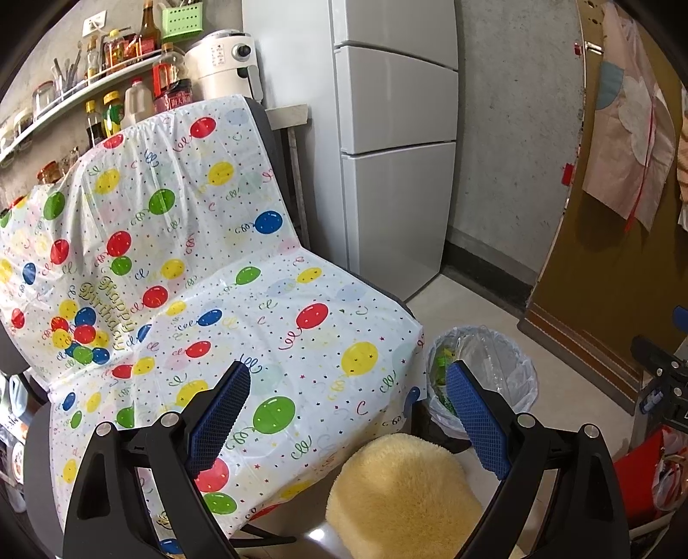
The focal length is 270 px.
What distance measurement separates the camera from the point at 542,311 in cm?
85.0

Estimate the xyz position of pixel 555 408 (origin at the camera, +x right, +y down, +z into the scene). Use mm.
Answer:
(700, 387, 619)

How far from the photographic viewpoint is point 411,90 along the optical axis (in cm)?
51.8

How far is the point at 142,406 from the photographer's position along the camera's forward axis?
24.5 centimetres

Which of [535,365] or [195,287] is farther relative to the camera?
[535,365]

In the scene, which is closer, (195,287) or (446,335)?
(195,287)

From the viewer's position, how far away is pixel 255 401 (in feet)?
0.902

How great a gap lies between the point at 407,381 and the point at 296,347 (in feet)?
0.490

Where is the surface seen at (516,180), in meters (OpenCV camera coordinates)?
(0.606, -0.401, 0.743)

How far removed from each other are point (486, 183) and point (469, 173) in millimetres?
82

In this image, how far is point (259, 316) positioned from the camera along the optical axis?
0.387 meters

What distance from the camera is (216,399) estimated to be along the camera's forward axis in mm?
79

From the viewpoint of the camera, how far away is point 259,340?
349 mm

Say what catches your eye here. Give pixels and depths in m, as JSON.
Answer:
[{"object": "balloon-print plastic sheet", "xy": [207, 275], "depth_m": 0.457}, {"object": "yellow fluffy cushion", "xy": [404, 495], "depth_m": 0.192}]

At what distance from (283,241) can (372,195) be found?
255 mm

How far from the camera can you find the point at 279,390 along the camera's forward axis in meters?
0.285

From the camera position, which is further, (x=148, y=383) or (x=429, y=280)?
(x=429, y=280)

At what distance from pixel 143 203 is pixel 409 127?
24.83 inches
